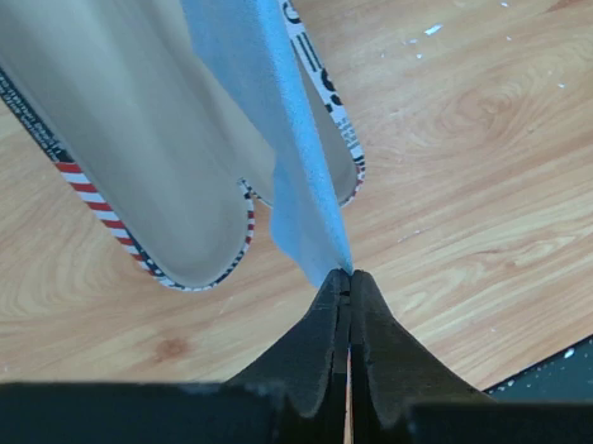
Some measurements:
Identify the one closer to the camera: the spot at x=236, y=117 or the spot at x=42, y=55.

The spot at x=42, y=55

Tell me if the spot at x=364, y=220 is farther away than the spot at x=522, y=348. Yes or no?

No

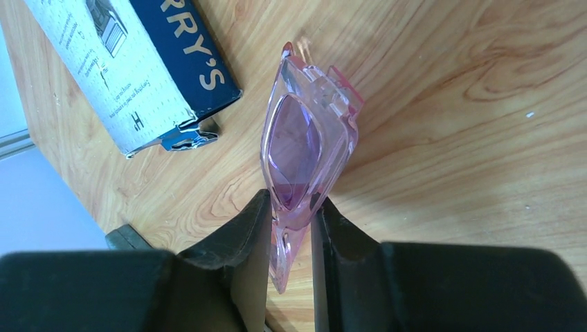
Identify the one closer to the camera: the spot at x=169, y=52 or the spot at x=472, y=169.

The spot at x=472, y=169

Tell me if the spot at x=344, y=117 is farther away than the spot at x=277, y=307. Yes or no?

No

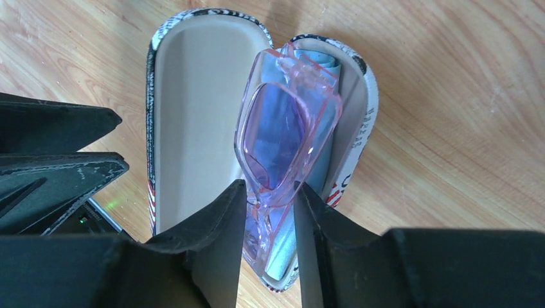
Identify the one closer to the camera: the spot at x=212, y=135 or the spot at x=301, y=48.

The spot at x=301, y=48

